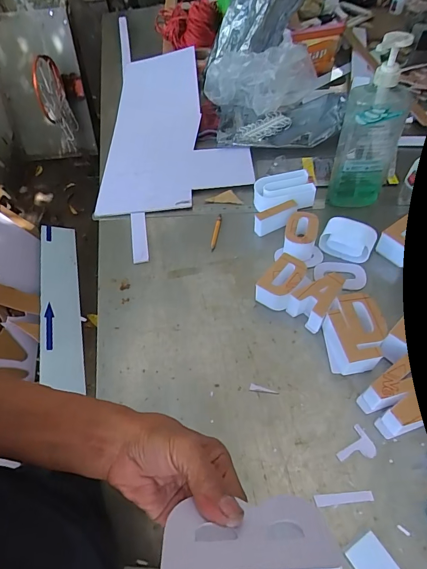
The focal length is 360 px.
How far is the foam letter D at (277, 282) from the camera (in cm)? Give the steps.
Edge pixels: (296, 258), (264, 306)
Actual span ≈ 9.2 cm
Span in the image = √((296 − 264)² + (306 − 258)²) = 58 px
Distance from the camera = focal length × actual span / span in the image = 360 × 9.2 / 58 = 57.1 cm
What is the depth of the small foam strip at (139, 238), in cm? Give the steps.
Edge pixels: (138, 212), (141, 263)
Actual span ≈ 9.8 cm
Span in the image = √((141 − 138)² + (263 − 212)²) = 51 px
Distance from the camera = focal length × actual span / span in the image = 360 × 9.8 / 51 = 69.2 cm
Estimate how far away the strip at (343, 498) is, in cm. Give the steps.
Edge pixels: (314, 501), (373, 497)
Actual span ≈ 6.8 cm
Span in the image = √((373 − 314)² + (501 − 497)²) = 59 px
Distance from the camera = focal length × actual span / span in the image = 360 × 6.8 / 59 = 41.5 cm
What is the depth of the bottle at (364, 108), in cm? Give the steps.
Edge pixels: (394, 32), (355, 207)
Actual span ≈ 30.7 cm
Span in the image = √((394 − 355)² + (207 − 32)²) = 179 px
Distance from the camera = focal length × actual span / span in the image = 360 × 30.7 / 179 = 61.7 cm
